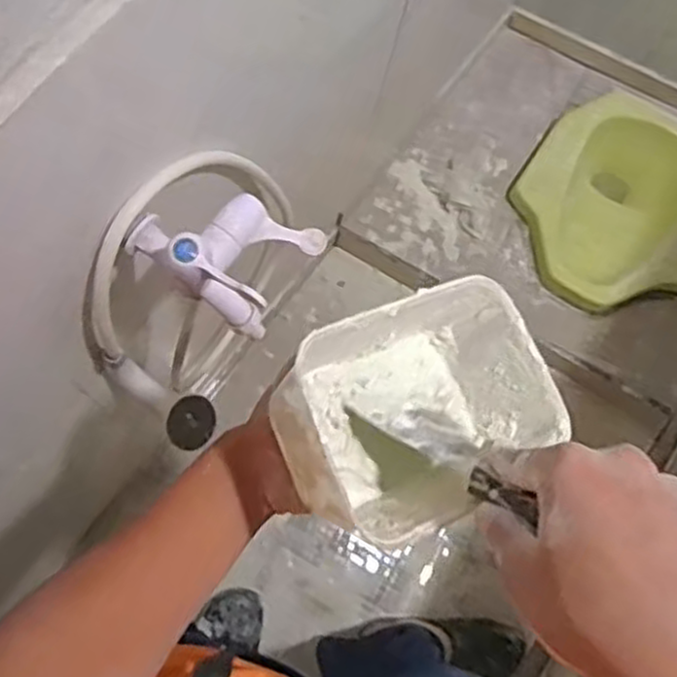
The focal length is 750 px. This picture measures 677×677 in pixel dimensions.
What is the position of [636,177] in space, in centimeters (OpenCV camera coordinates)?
(59.5, -33.6, 160.5)

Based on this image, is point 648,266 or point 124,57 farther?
point 648,266

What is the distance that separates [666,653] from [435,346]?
9.94 inches

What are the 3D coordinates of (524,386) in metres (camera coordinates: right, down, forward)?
(0.113, 0.027, 0.500)

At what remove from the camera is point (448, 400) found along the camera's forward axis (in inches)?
20.53

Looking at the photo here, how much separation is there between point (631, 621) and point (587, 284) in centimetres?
121.6

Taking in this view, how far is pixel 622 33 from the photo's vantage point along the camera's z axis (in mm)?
1544

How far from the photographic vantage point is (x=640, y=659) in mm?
316

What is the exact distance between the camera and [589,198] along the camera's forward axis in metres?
1.618

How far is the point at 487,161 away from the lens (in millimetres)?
1512

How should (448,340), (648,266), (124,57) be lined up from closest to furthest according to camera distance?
(124,57)
(448,340)
(648,266)

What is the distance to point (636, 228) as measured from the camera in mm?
1649

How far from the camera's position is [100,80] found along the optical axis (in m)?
0.439

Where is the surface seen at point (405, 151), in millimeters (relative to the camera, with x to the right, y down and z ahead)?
(128, -380, 1510)

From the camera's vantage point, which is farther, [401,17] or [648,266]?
[648,266]

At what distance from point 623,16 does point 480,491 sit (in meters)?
1.393

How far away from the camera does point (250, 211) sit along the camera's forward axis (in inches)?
23.80

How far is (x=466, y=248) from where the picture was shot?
4.854 feet

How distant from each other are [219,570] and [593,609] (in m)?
0.245

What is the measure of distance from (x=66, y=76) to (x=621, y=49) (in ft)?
4.735

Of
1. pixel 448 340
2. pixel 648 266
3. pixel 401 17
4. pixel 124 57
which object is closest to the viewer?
pixel 124 57

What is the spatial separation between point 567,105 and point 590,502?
139.7 cm
